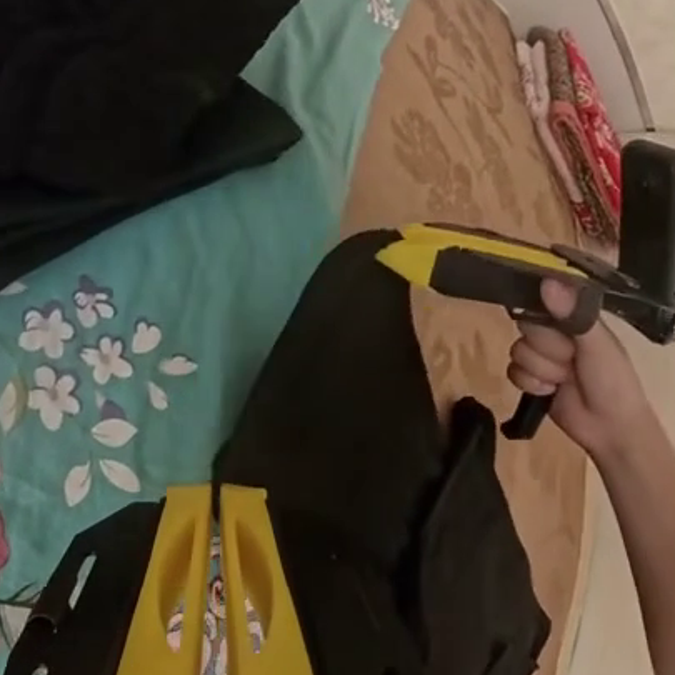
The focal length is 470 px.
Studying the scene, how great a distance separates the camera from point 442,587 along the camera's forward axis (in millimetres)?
456

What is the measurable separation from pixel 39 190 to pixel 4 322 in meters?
0.067

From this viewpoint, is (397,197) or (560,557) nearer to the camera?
(397,197)

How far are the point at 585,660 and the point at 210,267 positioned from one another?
1.479 meters

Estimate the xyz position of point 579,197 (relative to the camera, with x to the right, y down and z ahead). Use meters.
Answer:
(0.873, -0.547, 1.648)

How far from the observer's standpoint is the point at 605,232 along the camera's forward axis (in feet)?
5.656

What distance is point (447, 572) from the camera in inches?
18.46

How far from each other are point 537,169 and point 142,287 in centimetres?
130.0

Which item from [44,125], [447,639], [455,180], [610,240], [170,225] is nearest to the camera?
[44,125]

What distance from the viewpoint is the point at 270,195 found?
1.180ft

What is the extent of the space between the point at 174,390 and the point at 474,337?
1.617ft

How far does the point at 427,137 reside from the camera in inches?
26.83

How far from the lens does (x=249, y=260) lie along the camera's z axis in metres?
0.325

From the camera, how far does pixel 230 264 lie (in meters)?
0.311

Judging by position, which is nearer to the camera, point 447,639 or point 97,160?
point 97,160

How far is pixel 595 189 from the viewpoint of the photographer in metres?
1.575

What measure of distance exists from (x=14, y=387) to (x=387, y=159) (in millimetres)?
485

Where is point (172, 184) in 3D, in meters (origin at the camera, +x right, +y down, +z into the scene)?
(-0.080, -0.084, 0.237)

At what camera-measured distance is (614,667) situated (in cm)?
104.8

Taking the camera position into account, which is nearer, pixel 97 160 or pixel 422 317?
pixel 97 160

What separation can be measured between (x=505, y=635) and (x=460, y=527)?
29.0 cm

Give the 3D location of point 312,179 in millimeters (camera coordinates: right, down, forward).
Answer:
(-17, -135, 406)

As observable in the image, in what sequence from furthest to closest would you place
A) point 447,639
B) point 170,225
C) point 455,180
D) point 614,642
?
point 614,642 > point 455,180 > point 447,639 > point 170,225
